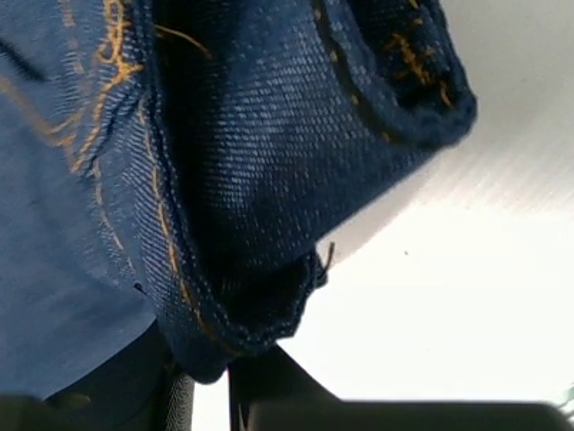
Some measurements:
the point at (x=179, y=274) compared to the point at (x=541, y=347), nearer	The point at (x=179, y=274)
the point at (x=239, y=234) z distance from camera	9.9 cm
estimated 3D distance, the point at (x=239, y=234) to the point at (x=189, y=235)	0.9 cm
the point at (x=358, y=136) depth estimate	8.7 cm
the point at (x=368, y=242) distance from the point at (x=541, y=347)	7.6 cm
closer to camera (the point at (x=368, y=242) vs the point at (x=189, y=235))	The point at (x=189, y=235)
